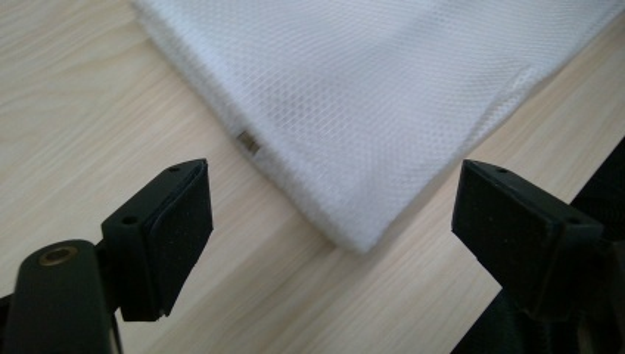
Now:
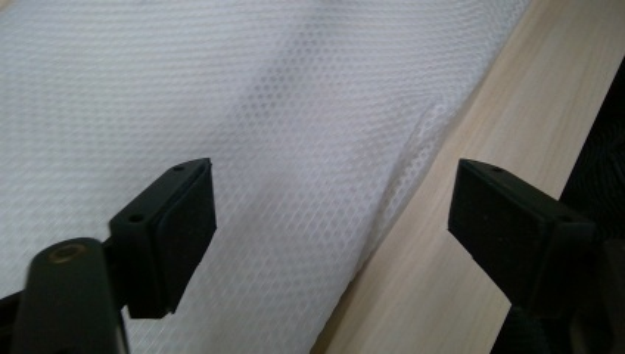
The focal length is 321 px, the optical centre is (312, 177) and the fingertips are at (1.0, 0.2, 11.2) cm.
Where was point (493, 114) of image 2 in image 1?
[568, 89]
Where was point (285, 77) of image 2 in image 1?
[420, 28]
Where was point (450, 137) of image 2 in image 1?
[532, 97]
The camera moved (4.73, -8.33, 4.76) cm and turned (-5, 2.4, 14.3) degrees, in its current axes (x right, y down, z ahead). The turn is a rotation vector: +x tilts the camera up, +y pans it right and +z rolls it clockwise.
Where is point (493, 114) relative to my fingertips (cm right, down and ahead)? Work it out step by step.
In image 1: (568, 89)
Lens distortion: small
Without the rotation = (568, 89) rotated by (5, -2.4, -14.3) degrees = (523, 2)
Parallax in y = 2 - 114 = -112 px
Pixels from centre = 2 - 177 = -175 px
Depth = (focal length · move down - pixels from centre · move ahead) / parallax = (321 · (-8.33) - (-175) · 4.76) / (-112) = (-2673.93 - (-833)) / (-112) = -1840.93 / (-112) = 16.4 cm
Right of the camera = (x - centre x) · depth / focal length = (493 - 312) · 16.4 / 321 = 9.2 cm
Down from the camera = (y - centre y) · depth / focal length = (114 - 177) · 16.4 / 321 = -3.2 cm
From the fingertips = (right, down, depth) - fingertips = (9.2, -3.2, 16.4) - (1.0, 0.2, 11.2) = (8.2, -3.4, 5.2) cm
Is that point where the fingertips would close? no
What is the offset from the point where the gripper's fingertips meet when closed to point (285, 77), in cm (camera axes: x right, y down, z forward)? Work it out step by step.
In image 1: (420, 28)
Lens distortion: small
Without the rotation = (420, 28) rotated by (5, -2.4, -14.3) degrees = (365, -27)
Parallax in y = -27 - 77 = -104 px
Pixels from centre = -27 - 177 = -204 px
Depth = (focal length · move down - pixels from centre · move ahead) / parallax = (321 · (-8.33) - (-204) · 4.76) / (-104) = (-2673.93 - (-971.04)) / (-104) = -1702.89 / (-104) = 16.4 cm
Right of the camera = (x - centre x) · depth / focal length = (285 - 312) · 16.4 / 321 = -1.4 cm
Down from the camera = (y - centre y) · depth / focal length = (77 - 177) · 16.4 / 321 = -5.1 cm
From the fingertips = (right, down, depth) - fingertips = (-1.4, -5.1, 16.4) - (1.0, 0.2, 11.2) = (-2.4, -5.3, 5.2) cm
Is that point where the fingertips would close? no
